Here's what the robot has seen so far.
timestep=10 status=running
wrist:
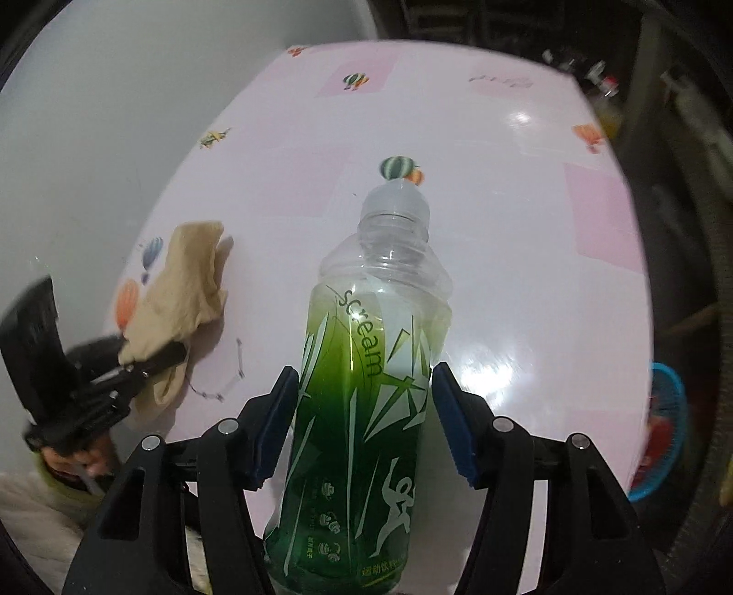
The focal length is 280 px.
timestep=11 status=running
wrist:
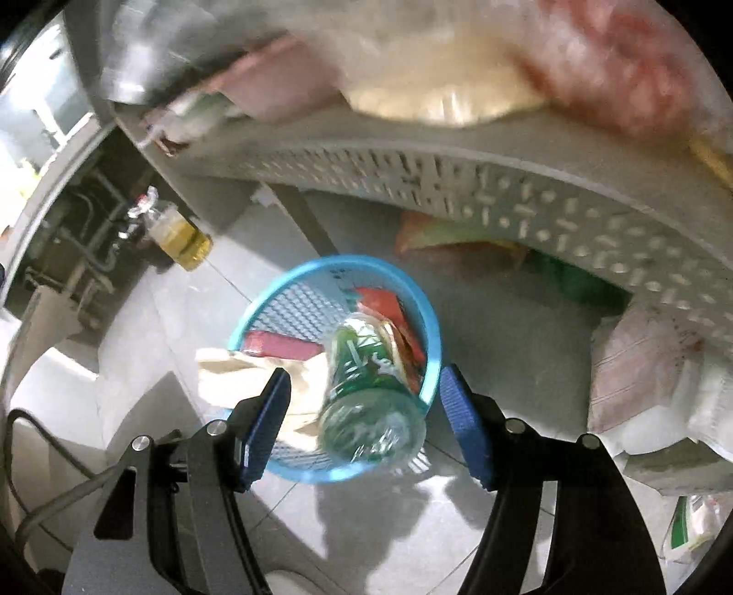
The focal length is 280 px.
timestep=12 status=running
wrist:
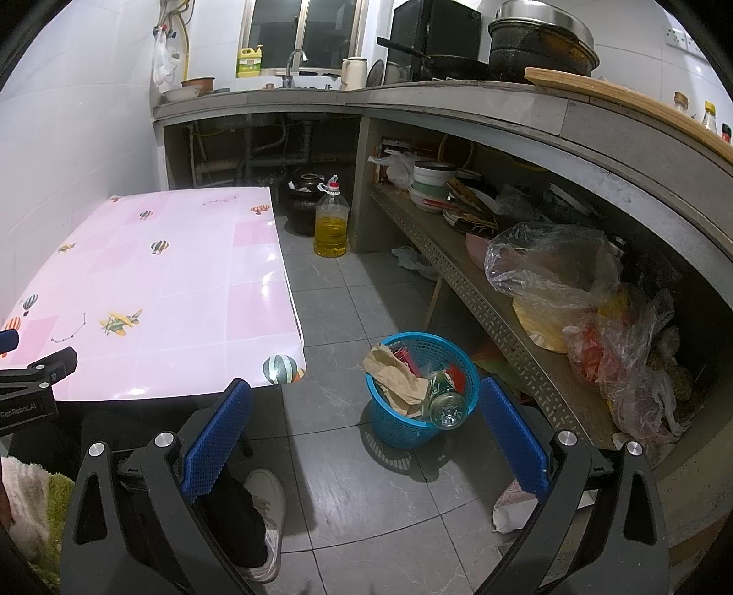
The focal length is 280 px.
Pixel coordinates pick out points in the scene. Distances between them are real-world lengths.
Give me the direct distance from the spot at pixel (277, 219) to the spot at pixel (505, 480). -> The distance is about 66.4 in.
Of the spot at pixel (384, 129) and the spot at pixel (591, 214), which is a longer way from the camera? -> The spot at pixel (384, 129), by depth.
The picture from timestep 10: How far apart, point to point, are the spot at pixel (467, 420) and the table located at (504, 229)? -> It's about 6.2 in.
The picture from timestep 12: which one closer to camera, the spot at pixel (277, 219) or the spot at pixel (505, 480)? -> The closer one is the spot at pixel (505, 480).
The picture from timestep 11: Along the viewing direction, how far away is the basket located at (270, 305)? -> I'd estimate 13.7 in.
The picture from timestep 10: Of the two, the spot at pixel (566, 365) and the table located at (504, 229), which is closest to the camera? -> The spot at pixel (566, 365) sits closer.
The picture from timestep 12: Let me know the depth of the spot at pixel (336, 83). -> Somewhere near 55.3 in.
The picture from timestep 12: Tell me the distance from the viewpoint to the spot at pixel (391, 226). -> 52.4 in, roughly.
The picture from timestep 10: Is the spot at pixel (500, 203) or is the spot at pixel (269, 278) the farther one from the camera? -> Probably the spot at pixel (269, 278).
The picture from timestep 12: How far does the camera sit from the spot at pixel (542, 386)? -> The camera is 15.9 in from the spot at pixel (542, 386).
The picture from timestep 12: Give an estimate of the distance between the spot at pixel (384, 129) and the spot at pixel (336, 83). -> It comes to 32.9 in.
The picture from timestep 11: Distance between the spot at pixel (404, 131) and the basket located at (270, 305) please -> Just about 10.7 in.
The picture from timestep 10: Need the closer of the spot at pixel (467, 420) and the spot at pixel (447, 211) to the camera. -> The spot at pixel (467, 420), I think.
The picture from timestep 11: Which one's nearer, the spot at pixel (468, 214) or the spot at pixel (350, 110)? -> I'd say the spot at pixel (468, 214).
